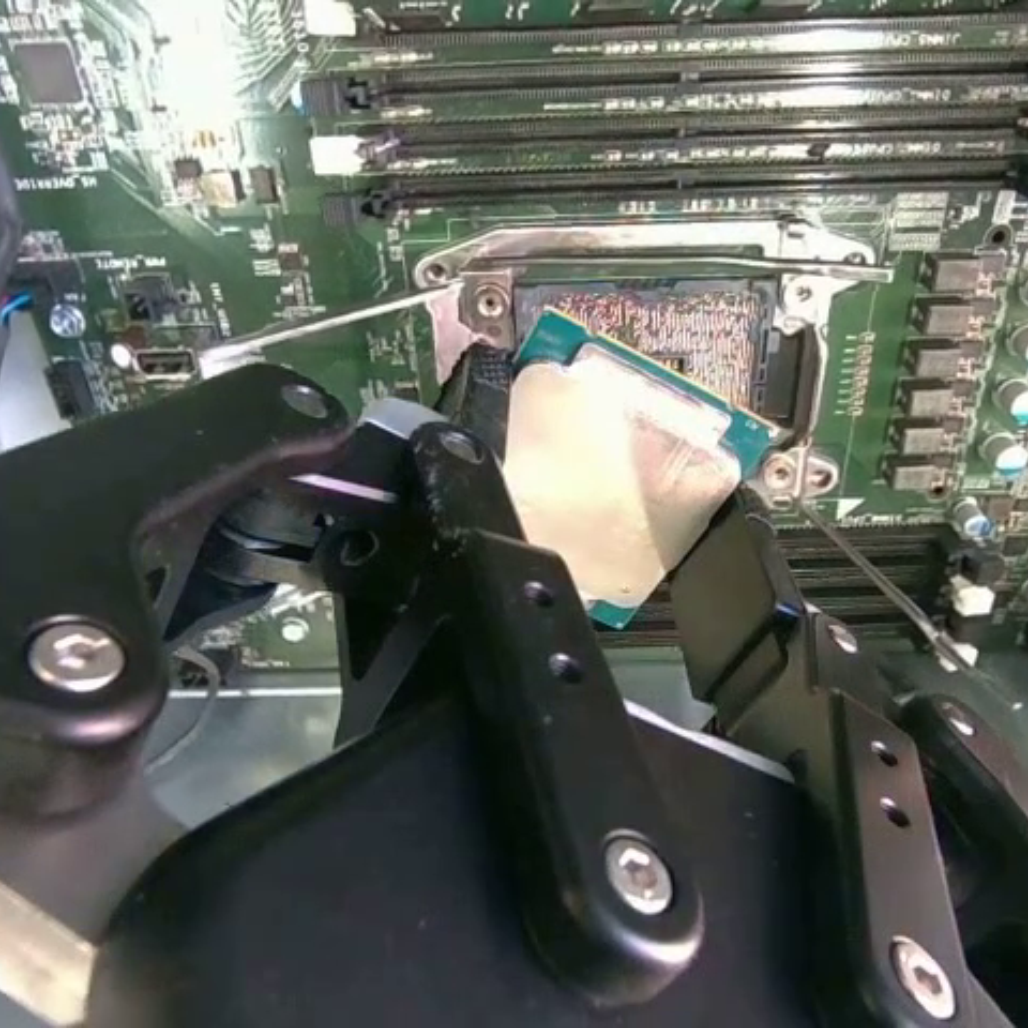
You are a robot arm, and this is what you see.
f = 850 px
Width-wise, the chip at (x=48, y=69) comes in at 0.013m.
The green motherboard at (x=971, y=198) lies at roughly 0.183m from the camera.
As the crow flies, the chip at (x=48, y=69) to the green motherboard at (x=971, y=198) is 0.195m.
The chip at (x=48, y=69) has a depth from the camera of 0.170m.
